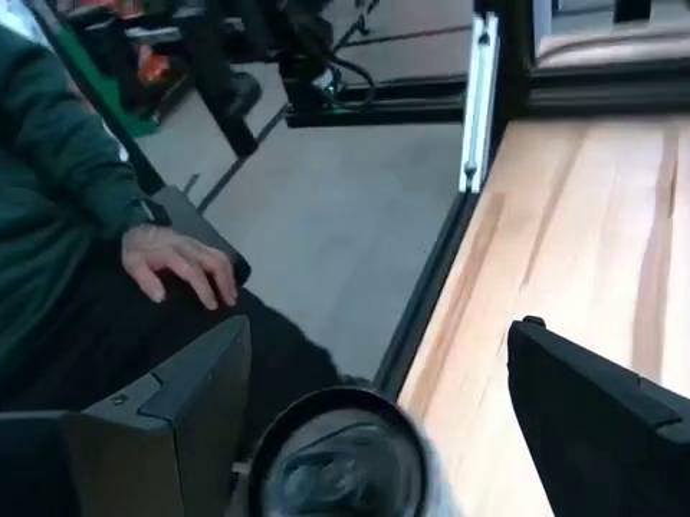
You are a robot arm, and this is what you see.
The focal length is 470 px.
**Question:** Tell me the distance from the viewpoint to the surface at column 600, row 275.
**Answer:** 0.326 m.

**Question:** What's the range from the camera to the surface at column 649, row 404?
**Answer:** 0.067 m.

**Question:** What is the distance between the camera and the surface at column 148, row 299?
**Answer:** 0.478 m.

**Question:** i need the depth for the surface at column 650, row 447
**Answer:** 0.063 m.

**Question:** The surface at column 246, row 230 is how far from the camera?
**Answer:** 1.657 m.

